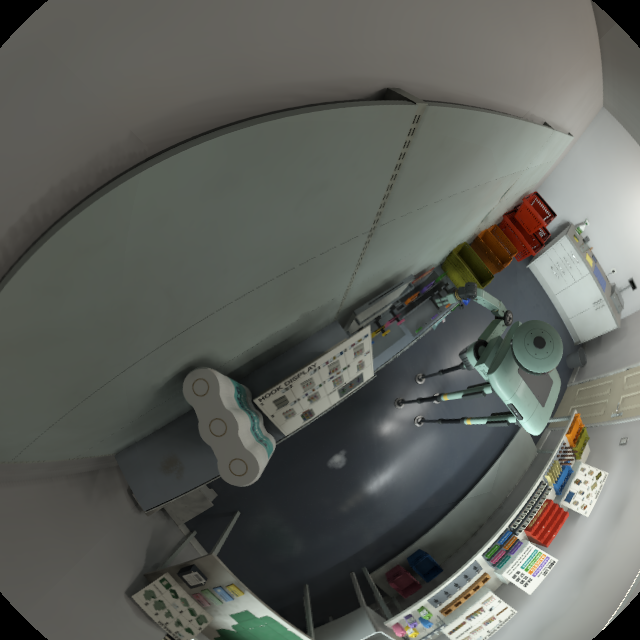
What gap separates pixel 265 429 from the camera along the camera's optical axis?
86.8cm

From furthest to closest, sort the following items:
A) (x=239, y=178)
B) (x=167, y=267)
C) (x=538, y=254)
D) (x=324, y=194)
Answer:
(x=538, y=254) > (x=324, y=194) > (x=167, y=267) > (x=239, y=178)

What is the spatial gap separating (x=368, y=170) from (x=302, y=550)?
2444 mm

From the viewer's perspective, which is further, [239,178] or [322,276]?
[322,276]

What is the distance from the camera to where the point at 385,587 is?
4.157 ft

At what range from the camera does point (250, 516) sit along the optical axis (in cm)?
156.4

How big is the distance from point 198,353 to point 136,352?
0.177 metres

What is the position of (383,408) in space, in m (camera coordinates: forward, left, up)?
(1.993, -0.533, -0.743)

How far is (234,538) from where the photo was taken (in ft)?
4.804

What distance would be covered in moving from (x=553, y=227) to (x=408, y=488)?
4.016 meters

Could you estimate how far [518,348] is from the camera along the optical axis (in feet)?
2.615

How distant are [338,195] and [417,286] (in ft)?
4.166

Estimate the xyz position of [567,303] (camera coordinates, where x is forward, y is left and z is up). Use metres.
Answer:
(2.378, -3.537, 0.236)

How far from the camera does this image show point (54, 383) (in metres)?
0.243

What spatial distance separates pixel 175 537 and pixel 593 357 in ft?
17.133

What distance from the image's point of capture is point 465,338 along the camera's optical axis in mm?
2298

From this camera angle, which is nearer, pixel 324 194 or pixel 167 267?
pixel 167 267

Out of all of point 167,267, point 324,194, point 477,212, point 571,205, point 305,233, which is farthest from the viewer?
point 571,205

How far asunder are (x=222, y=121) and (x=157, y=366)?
0.465 metres

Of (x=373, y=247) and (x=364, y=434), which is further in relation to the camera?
(x=364, y=434)

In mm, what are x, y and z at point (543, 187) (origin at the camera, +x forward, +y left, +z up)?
(2283, -3244, 1923)

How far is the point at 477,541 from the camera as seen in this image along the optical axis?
1.372m

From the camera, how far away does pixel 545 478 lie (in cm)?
106.0
